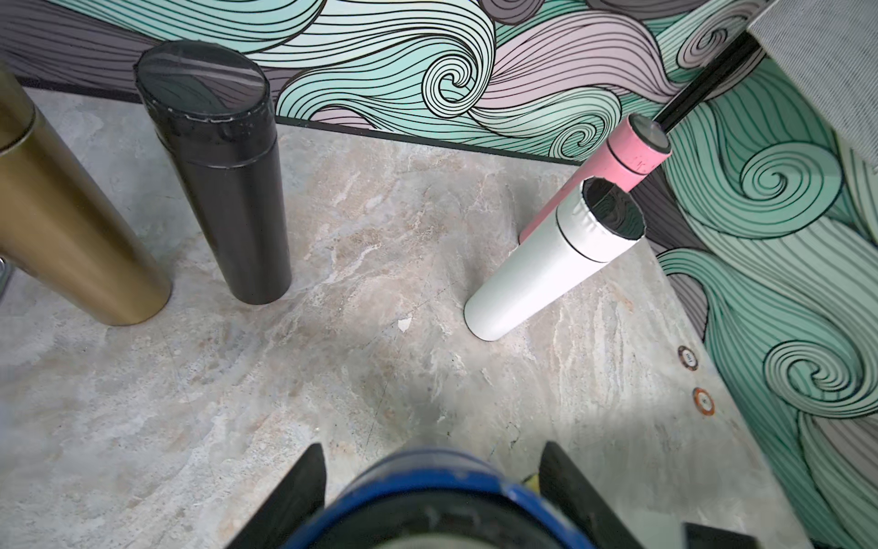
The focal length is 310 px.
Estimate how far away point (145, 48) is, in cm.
38.7
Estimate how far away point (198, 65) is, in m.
0.171
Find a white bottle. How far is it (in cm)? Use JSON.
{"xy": [592, 227], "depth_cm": 23.6}
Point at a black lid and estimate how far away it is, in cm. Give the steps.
Position in the image: (206, 90)
Endpoints: (196, 41), (215, 165)
Size in the image = √((215 - 196)² + (165 - 41)²) = 125 px
True size ≈ 6.8 cm
Distance from the camera = focal length × true size / size in the image = 310 × 6.8 / 125 = 16.9 cm
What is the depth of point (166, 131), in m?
0.165
